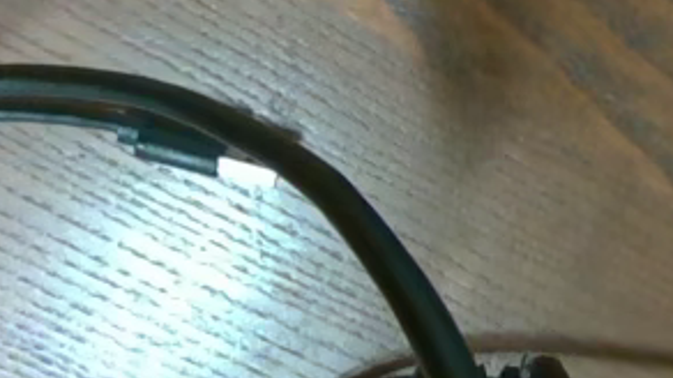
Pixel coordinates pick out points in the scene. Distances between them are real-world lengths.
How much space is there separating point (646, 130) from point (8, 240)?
0.153m

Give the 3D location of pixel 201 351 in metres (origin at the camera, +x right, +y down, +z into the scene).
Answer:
(-0.031, 0.039, 0.197)

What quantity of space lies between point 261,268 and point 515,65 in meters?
0.078

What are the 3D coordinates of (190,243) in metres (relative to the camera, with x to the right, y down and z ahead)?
(-0.033, 0.012, 0.189)

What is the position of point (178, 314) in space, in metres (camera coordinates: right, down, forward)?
(-0.037, 0.030, 0.195)

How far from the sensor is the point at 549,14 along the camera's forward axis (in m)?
0.166

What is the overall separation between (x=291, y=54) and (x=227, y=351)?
0.075 metres

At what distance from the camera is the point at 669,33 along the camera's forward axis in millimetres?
164

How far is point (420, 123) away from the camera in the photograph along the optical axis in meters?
0.176

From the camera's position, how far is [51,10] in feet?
0.580

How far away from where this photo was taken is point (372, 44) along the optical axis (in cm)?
17.2

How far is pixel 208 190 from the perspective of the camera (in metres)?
0.185

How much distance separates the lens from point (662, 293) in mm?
182

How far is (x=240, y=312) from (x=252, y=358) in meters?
0.013

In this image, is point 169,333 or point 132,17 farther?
point 169,333

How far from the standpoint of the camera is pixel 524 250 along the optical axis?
182mm

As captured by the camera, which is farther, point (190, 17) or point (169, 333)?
point (169, 333)

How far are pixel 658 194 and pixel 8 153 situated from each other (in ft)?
0.501

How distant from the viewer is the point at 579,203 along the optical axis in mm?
178

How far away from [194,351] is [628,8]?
0.134m

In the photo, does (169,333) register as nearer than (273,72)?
No
